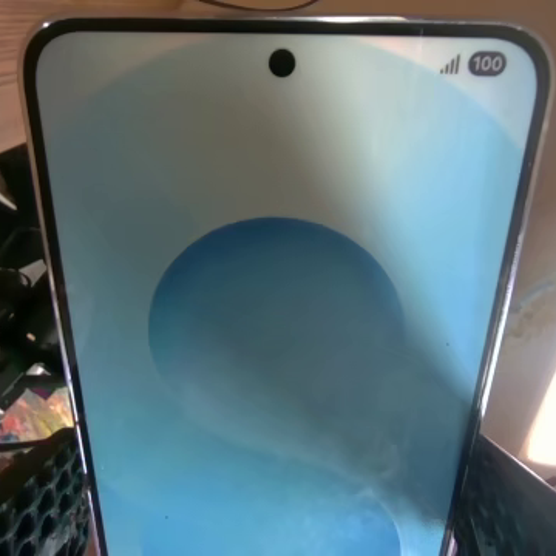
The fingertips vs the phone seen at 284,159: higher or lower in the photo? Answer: Lower.
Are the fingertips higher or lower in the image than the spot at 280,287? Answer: Lower.
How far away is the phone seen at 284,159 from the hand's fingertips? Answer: 2.2 in.
